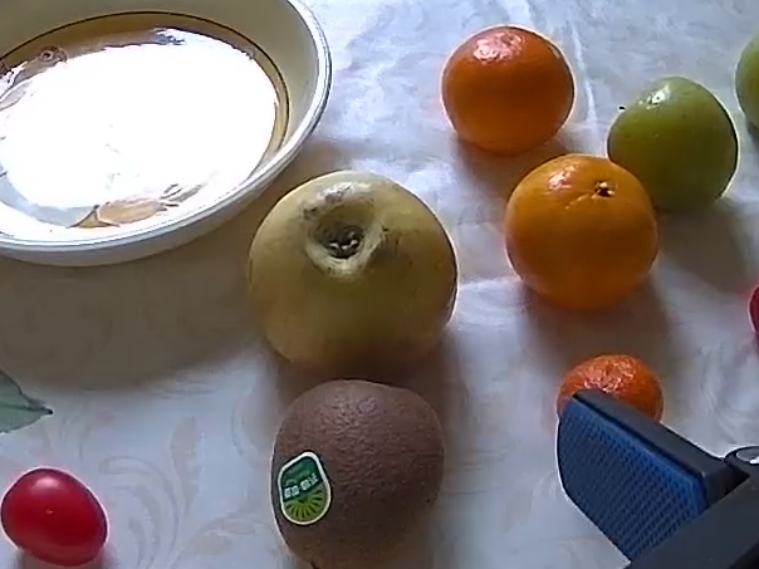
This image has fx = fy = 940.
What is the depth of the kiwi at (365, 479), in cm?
27.3
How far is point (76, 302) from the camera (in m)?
0.348
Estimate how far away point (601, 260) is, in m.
0.302
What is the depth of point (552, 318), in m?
0.326
